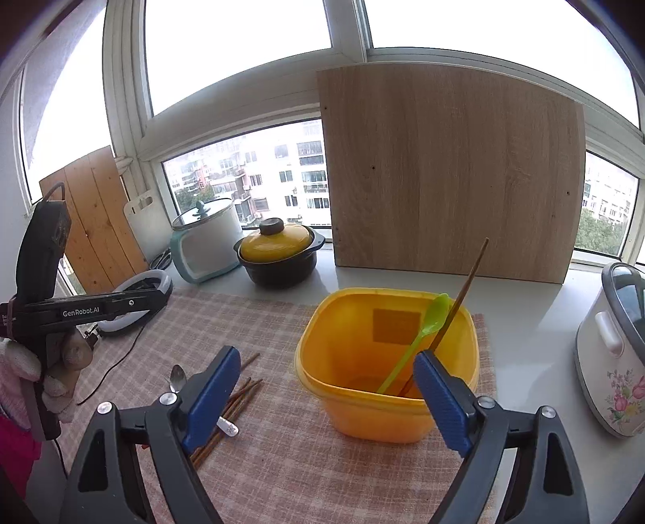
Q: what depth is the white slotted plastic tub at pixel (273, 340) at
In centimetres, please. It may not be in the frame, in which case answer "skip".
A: skip
Q: the depth at the spot at pixel (313, 115) in centimetres?
A: ~44.5 cm
Q: Locate the square yellow plastic tub and estimate the distance from the camera (centimetres). It may not be in the frame, in which case answer "skip".
A: (387, 362), 28.3 cm
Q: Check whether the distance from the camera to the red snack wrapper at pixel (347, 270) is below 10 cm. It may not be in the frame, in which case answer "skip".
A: skip
